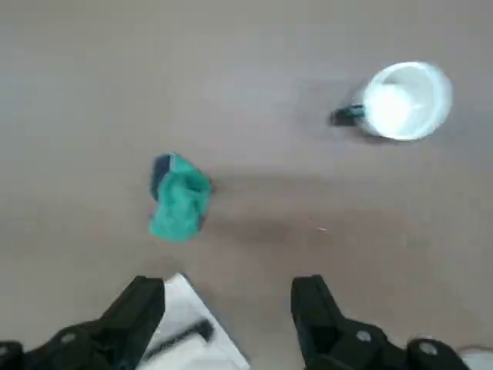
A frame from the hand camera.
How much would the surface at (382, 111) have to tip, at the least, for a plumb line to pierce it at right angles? 1 degree
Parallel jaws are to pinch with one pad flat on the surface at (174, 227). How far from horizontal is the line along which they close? 80 degrees
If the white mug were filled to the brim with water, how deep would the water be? 7.1 centimeters
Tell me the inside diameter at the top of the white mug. 9.0 centimeters
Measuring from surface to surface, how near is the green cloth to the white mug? 22.4 centimeters
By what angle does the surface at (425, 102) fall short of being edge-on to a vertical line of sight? 9 degrees
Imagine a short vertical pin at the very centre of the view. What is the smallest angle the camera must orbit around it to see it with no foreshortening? 79 degrees
